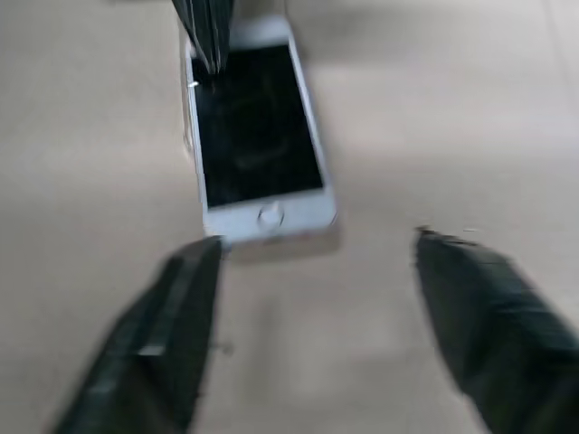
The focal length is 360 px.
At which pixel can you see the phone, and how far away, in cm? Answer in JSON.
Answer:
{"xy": [258, 157], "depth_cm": 16.1}

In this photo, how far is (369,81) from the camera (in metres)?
0.190

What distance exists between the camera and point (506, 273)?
0.232ft

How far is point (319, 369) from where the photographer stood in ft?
0.447

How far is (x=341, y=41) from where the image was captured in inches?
7.66

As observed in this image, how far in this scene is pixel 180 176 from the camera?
0.165 metres

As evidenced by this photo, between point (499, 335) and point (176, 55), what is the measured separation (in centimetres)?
18.3

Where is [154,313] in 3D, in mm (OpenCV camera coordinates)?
(-24, 18, 65)

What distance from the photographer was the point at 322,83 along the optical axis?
18.6cm

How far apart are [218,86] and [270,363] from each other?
0.412 feet

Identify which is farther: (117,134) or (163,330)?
(117,134)

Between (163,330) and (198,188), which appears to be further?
(198,188)

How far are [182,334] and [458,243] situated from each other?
6.4cm

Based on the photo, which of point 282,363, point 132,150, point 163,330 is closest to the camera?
point 163,330

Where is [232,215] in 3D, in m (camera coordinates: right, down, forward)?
(-0.022, -0.001, 0.153)

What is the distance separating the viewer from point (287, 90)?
0.172 meters

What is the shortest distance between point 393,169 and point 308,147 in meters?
0.046

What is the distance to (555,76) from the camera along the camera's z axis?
0.677 ft
